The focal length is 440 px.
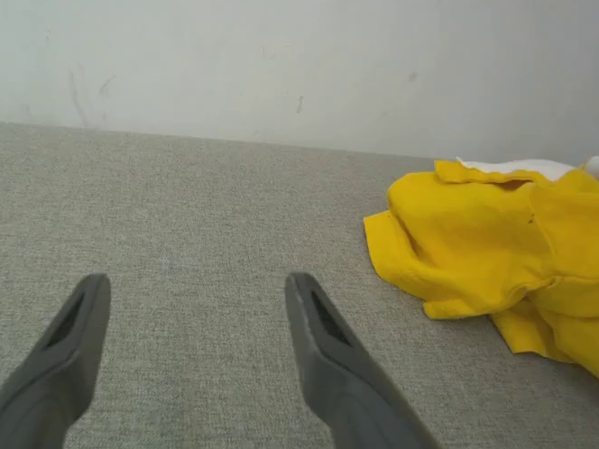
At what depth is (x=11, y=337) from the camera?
0.574 ft

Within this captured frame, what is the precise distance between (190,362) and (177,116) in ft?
1.297

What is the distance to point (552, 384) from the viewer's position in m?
0.234

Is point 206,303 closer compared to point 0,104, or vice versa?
point 206,303

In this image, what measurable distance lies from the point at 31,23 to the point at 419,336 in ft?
1.542

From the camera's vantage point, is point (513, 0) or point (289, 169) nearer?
point (289, 169)

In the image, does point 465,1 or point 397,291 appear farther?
point 465,1

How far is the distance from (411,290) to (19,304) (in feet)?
0.654

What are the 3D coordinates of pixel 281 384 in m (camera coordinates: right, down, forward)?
(-0.008, 0.069, 0.193)

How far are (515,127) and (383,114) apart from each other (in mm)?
177

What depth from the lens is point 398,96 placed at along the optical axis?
56.4cm

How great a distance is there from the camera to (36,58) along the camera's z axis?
44.4 cm

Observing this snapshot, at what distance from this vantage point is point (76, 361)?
0.244ft

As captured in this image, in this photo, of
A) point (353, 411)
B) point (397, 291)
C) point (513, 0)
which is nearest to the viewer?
point (353, 411)

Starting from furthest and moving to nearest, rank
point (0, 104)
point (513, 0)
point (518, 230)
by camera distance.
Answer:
point (513, 0)
point (0, 104)
point (518, 230)

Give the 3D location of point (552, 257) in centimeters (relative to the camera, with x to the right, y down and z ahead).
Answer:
(10.2, 1.4, 20.4)

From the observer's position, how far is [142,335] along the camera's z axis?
0.193 m

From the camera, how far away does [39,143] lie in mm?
329

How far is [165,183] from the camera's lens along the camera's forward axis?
12.00 inches

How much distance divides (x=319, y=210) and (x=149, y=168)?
13.0cm

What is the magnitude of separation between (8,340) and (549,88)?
639mm

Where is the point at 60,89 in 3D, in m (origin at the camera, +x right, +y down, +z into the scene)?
(-0.271, -0.155, 0.470)

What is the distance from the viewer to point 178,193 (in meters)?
0.296
